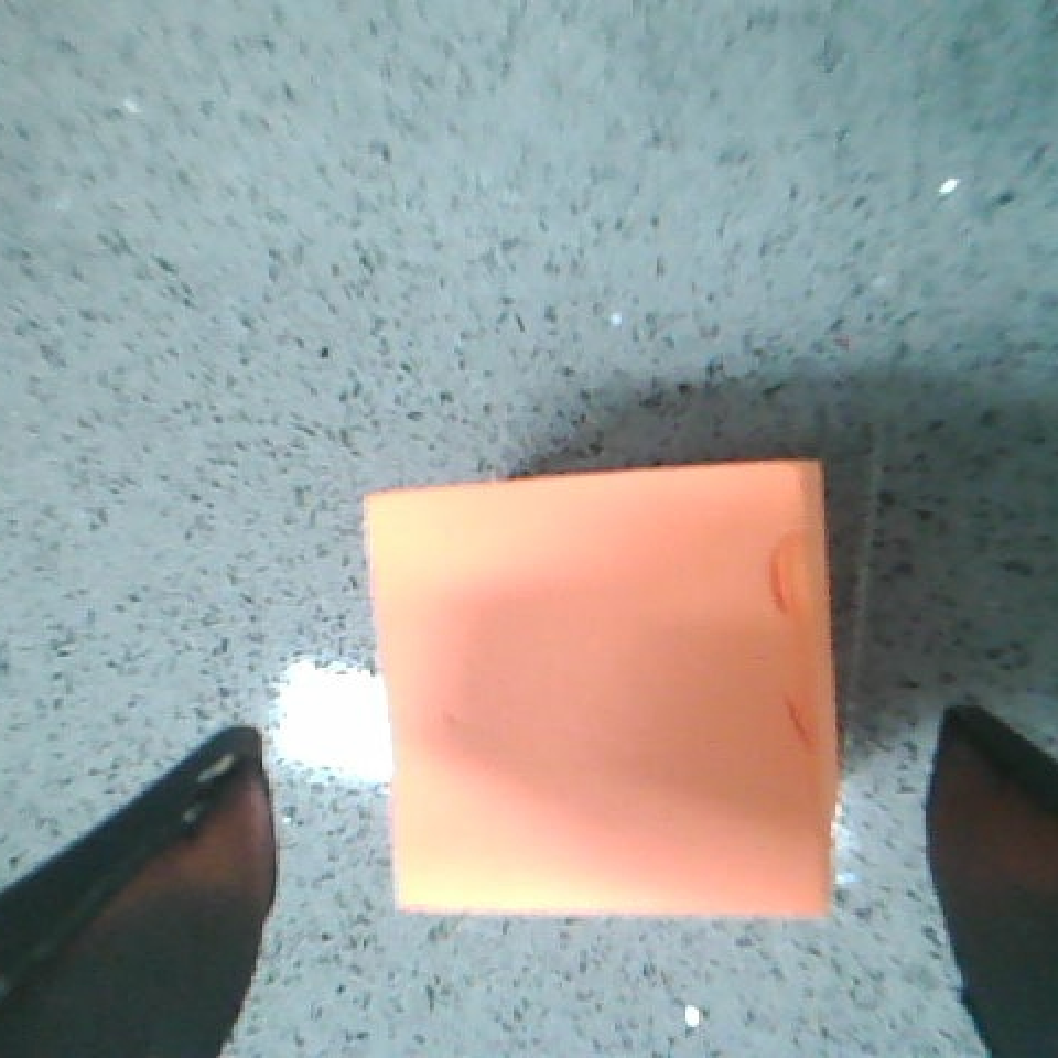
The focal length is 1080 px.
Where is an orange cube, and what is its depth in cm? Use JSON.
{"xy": [607, 662], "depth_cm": 14.7}
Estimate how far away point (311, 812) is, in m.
0.221
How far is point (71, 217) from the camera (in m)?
0.225
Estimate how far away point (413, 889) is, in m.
0.157
